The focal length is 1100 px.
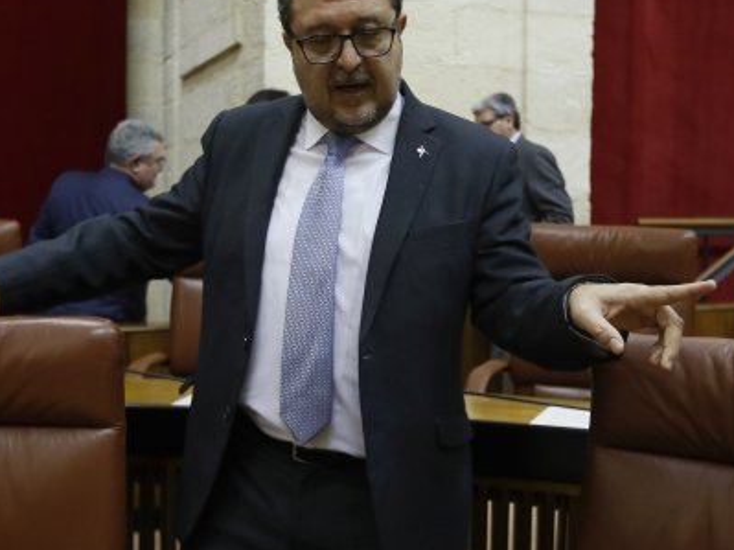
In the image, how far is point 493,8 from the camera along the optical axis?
174 inches

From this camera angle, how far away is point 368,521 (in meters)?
1.48

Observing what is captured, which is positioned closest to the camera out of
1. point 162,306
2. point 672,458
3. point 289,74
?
point 672,458

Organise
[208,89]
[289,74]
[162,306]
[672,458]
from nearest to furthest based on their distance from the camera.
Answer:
[672,458] → [289,74] → [208,89] → [162,306]

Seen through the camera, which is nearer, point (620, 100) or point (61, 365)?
point (61, 365)

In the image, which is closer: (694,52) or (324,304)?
(324,304)

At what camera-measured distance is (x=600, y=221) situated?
6.57 m

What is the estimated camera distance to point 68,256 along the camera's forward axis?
1665mm

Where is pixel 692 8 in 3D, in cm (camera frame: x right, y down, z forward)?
(199, -164, 659)

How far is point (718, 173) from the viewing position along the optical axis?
6900 millimetres

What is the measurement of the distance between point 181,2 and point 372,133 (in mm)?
4322

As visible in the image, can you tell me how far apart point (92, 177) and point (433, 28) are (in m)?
1.43

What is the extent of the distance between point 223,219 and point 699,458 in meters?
0.73

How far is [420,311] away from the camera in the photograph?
1470 mm

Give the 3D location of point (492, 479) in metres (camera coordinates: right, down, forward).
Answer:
(0.22, 0.36, 1.94)

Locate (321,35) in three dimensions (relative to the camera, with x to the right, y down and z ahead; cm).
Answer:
(-6, -32, 149)

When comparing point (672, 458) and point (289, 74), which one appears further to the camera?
point (289, 74)

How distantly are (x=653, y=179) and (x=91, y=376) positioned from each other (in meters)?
5.59

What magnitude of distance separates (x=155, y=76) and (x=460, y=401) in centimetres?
551

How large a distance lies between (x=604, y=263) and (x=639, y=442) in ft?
5.12

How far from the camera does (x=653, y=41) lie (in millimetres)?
6525

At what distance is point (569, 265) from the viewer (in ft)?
9.76

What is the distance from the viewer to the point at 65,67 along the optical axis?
6853 mm
